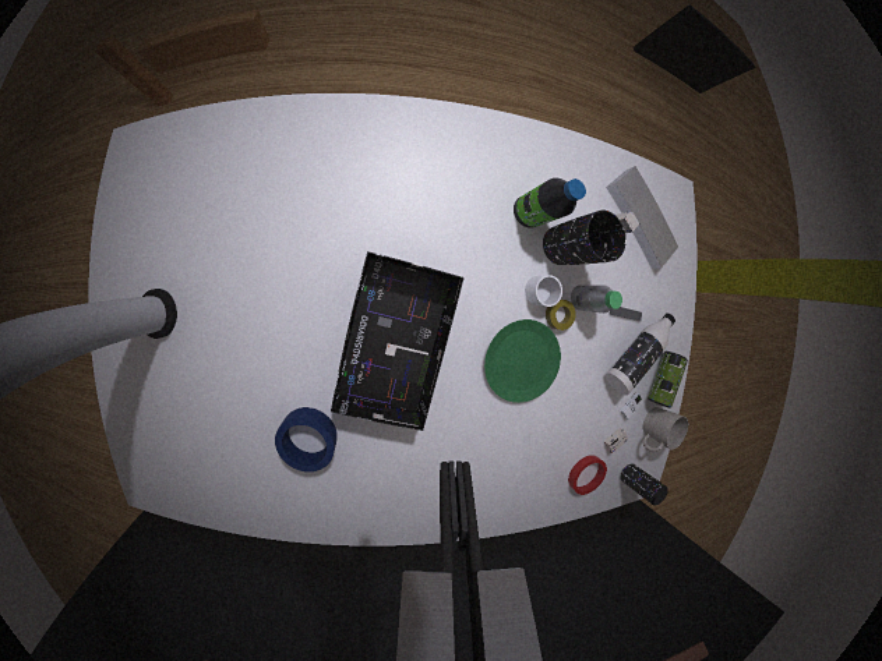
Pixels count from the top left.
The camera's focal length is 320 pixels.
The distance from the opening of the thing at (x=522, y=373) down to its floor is 0.9 centimeters.
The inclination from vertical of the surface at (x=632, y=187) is 90°.
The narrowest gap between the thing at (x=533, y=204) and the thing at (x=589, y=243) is 1.6 centimeters.
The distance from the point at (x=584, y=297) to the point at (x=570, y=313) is 4.2 centimeters.
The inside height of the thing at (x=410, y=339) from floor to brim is 7.8 centimeters.
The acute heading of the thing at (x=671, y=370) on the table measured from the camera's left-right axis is 70°.
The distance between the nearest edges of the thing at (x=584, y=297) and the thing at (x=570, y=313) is 0.8 centimeters.
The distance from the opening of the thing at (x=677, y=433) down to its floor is 8.7 centimeters.
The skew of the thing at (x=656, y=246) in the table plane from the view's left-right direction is 51°.
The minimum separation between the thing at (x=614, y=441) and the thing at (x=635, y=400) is 2.4 centimeters.
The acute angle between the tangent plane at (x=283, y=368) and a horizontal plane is 0°.
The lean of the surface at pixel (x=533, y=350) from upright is 90°.
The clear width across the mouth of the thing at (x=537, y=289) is 4.7 centimeters.
